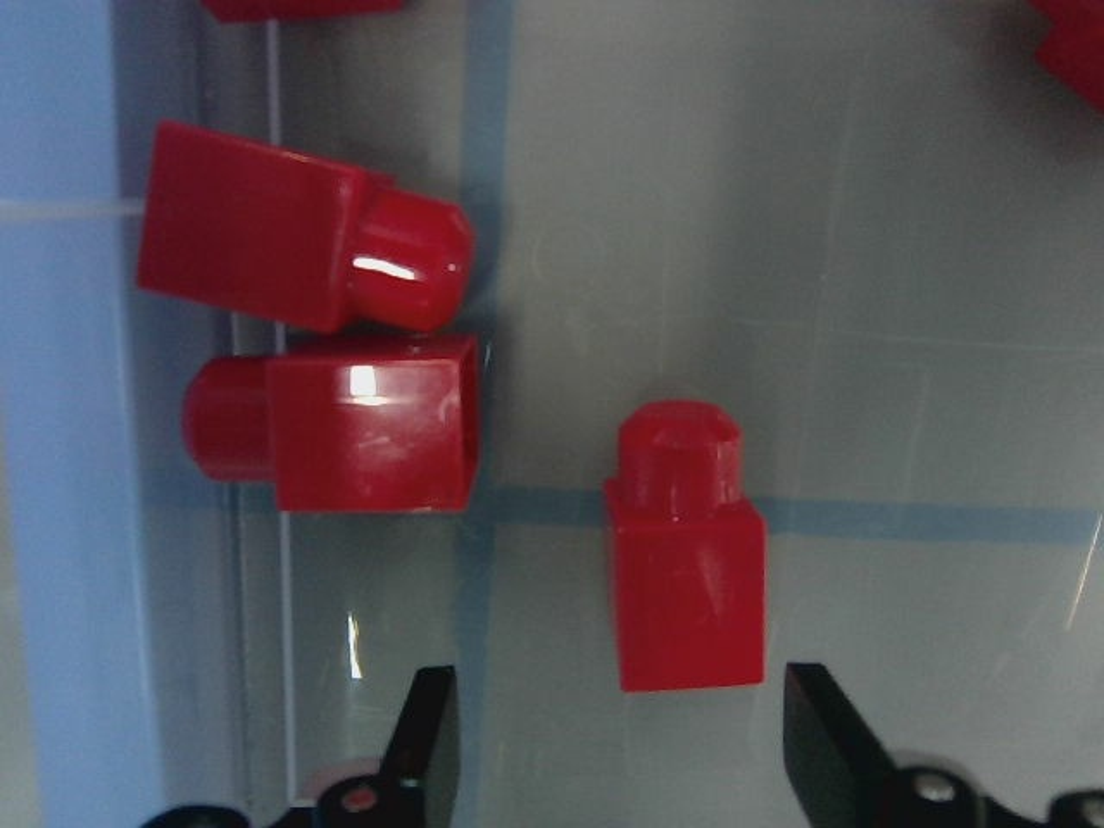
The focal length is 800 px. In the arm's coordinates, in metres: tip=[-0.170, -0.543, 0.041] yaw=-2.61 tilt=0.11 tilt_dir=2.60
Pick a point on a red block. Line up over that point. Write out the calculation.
Red block: pixel (687, 568)
Where the gripper would land: (614, 686)
Error right in the image ≈ 0.015 m
Error up in the image ≈ 0.026 m
Image right, in the arm's axes = (cos(yaw), sin(yaw)) = (cos(-2.61), sin(-2.61)) = (-0.862, -0.507)
Image up, in the arm's axes = (-sin(yaw), cos(yaw)) = (0.507, -0.862)
Move = error right · image right + error up · image up = 0.015 · (-0.862, -0.507) + 0.026 · (0.507, -0.862) = (0.000, -0.030) m
Goal = tip + move = (-0.170, -0.543) + (0.000, -0.030) = (-0.170, -0.573) m
Length of the move = √(0.000² + (-0.030)²) = 0.030 m
Lined up to begin with (within 0.02 m)? 0.030 ≥ 0.02, so no
